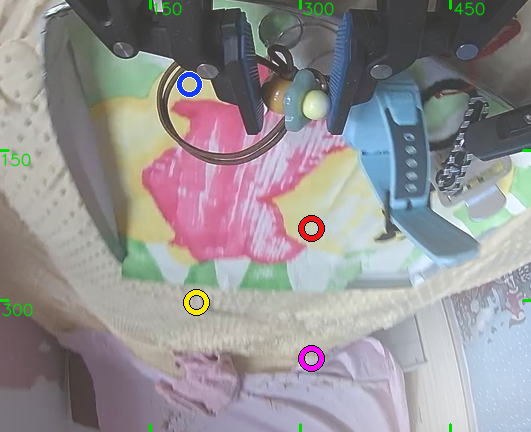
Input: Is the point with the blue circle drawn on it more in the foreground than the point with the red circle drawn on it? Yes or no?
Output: yes
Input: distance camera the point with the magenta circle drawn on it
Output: 104.3 centimeters
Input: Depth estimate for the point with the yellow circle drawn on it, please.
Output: 43.9 centimeters
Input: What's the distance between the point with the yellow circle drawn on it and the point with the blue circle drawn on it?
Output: 37.2 centimeters
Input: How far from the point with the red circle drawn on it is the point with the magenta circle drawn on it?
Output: 97.4 centimeters
